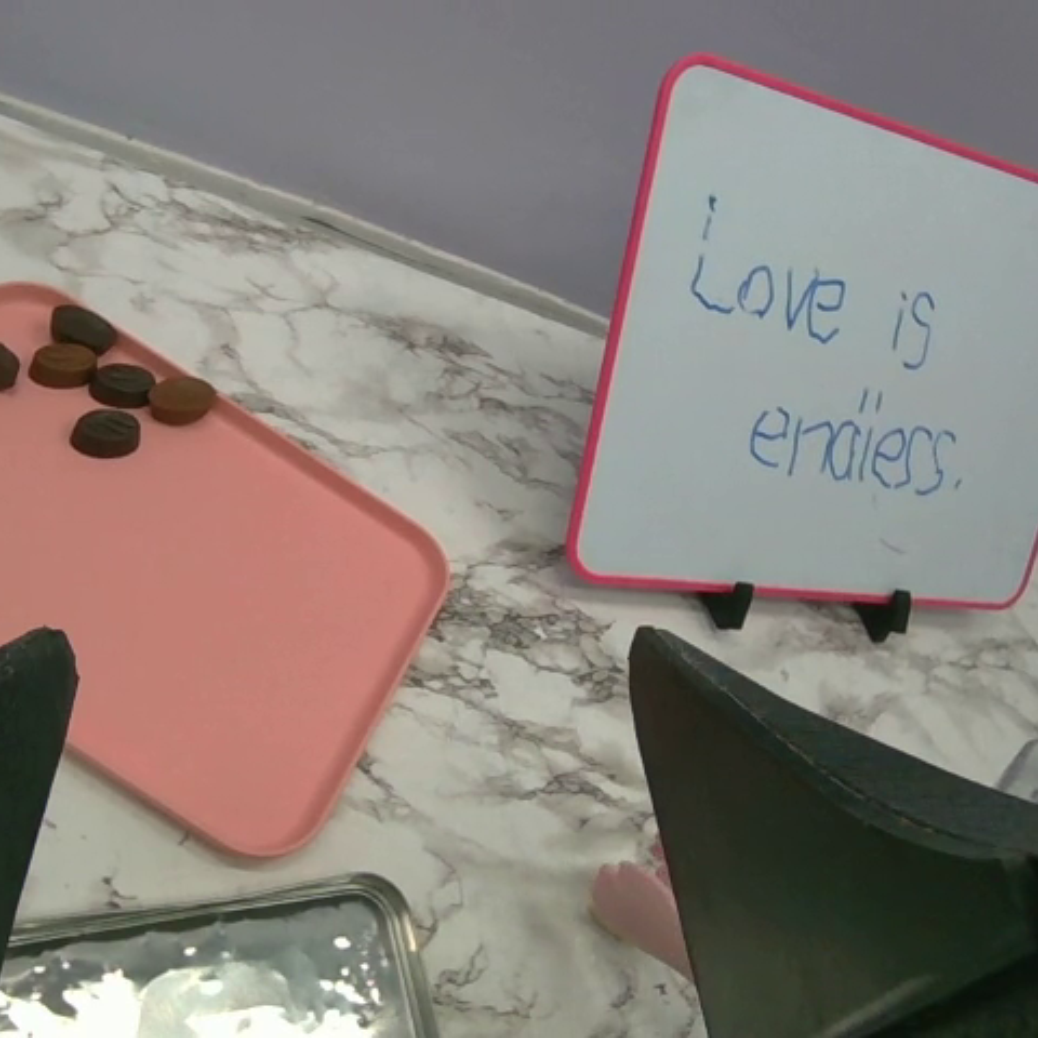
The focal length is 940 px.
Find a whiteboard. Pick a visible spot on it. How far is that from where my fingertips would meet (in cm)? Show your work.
Where the fingertips would meet: pixel (347, 649), depth: about 14.9 cm
Whiteboard: pixel (872, 280), depth: about 58.3 cm
Forward = object depth - fingertip depth = 58.3 - 14.9 = 43.4 cm
Right of the fingertips: about 30.8 cm
Down from the fingertips: about -17.6 cm
Total distance = sqrt(forward^2 + right^2 + down^2) = sqrt(43.4^2 + 30.8^2 + (-17.6)^2) = 56.1 cm
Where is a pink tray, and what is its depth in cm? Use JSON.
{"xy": [234, 582], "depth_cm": 48.3}
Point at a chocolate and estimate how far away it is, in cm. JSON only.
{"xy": [107, 433], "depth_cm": 49.0}
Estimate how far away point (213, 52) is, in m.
0.638
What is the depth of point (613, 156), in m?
0.687
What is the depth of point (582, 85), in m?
0.648
